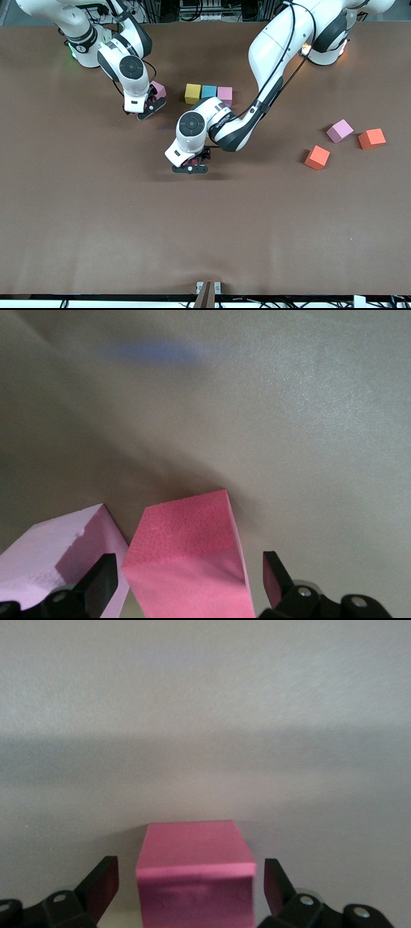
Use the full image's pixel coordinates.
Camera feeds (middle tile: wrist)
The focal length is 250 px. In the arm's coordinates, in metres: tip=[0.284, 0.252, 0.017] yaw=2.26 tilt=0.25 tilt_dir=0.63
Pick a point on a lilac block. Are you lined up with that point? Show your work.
Lilac block: at (48, 556)
Where the gripper would land: (190, 555)
Error right in the image: about -0.074 m
Error up in the image: about 0.022 m
Image right, in the arm's axes = (cos(yaw), sin(yaw)) = (cos(2.26), sin(2.26)) = (-0.636, 0.772)
Image up, in the arm's axes = (-sin(yaw), cos(yaw)) = (-0.772, -0.636)
Move = error right * image right + error up * image up = -0.074 * (-0.636, 0.772) + 0.022 * (-0.772, -0.636) = (0.030, -0.071) m
Target = tip + move = (0.284, 0.252) + (0.030, -0.071) = (0.314, 0.181) m
Length of the move = sqrt(0.030^2 + (-0.071)^2) = 0.077 m
Lined up (within 0.02 m)? 0.077 >= 0.02, so no
